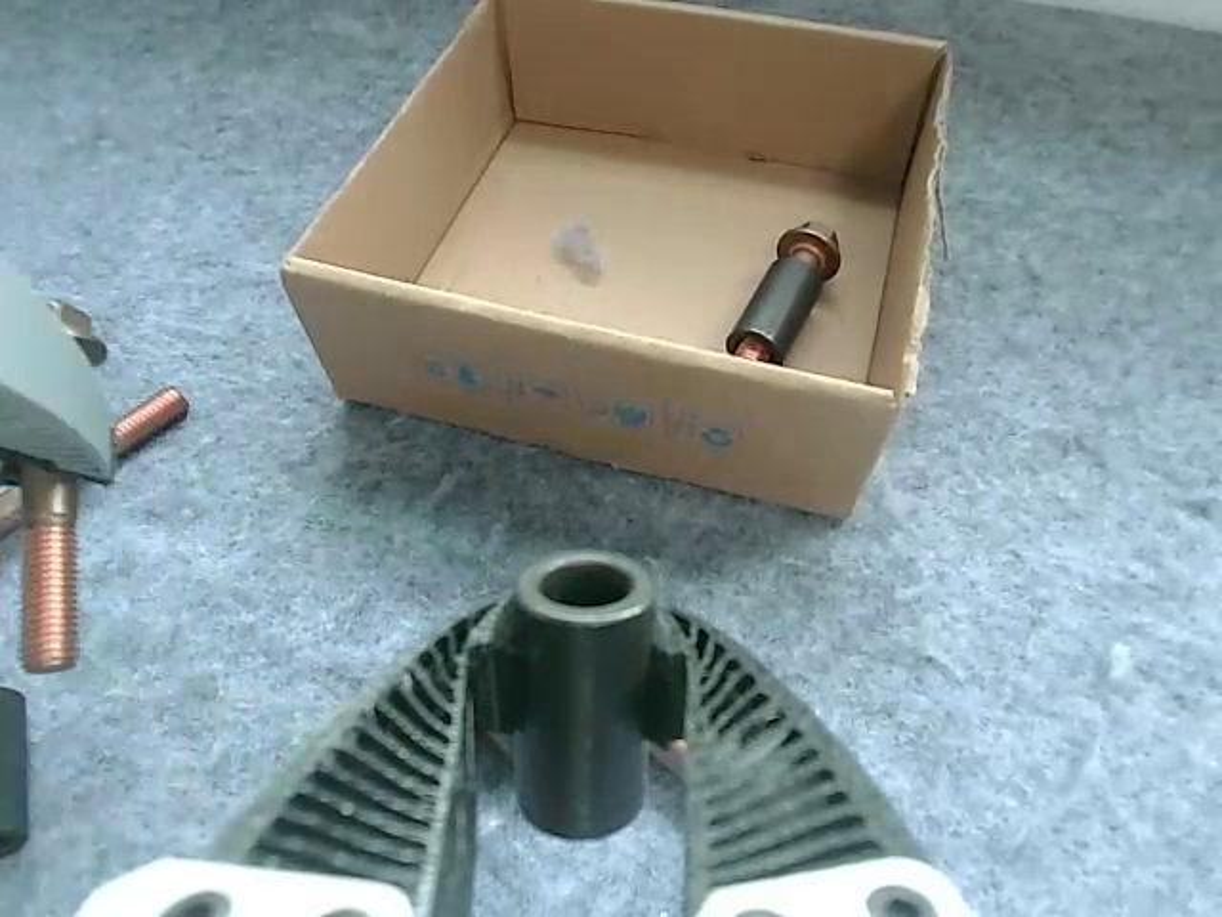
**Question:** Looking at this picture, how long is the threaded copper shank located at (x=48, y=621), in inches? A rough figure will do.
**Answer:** 1 in

